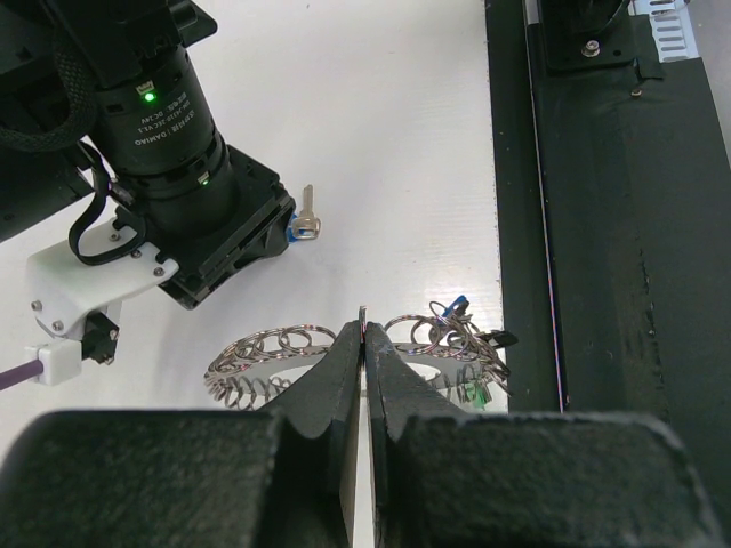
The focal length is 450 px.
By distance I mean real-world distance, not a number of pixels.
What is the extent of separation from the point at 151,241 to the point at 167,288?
29mm

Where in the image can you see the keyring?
[270,354]

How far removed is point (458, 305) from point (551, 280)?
0.234ft

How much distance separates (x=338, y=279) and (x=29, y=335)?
0.29 metres

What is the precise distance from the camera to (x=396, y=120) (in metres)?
0.40

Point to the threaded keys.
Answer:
(463, 344)

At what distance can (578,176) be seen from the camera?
1.144ft

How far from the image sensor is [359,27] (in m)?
0.45

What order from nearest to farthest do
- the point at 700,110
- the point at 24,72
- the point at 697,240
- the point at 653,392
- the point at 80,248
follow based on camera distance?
the point at 24,72, the point at 80,248, the point at 653,392, the point at 697,240, the point at 700,110

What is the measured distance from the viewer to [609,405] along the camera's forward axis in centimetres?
29.3

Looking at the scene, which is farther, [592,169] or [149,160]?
[592,169]

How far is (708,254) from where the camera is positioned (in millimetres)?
309

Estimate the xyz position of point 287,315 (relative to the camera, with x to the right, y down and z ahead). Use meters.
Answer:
(-0.065, 0.028, 0.361)

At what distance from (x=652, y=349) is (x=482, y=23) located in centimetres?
32.4

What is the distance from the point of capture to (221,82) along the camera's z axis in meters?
0.46

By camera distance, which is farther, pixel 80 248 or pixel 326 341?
pixel 326 341

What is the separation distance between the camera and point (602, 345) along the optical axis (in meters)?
0.31

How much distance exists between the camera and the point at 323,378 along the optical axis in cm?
9.6

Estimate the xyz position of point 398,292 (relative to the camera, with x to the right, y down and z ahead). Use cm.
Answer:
(2.3, 0.9, 34.9)
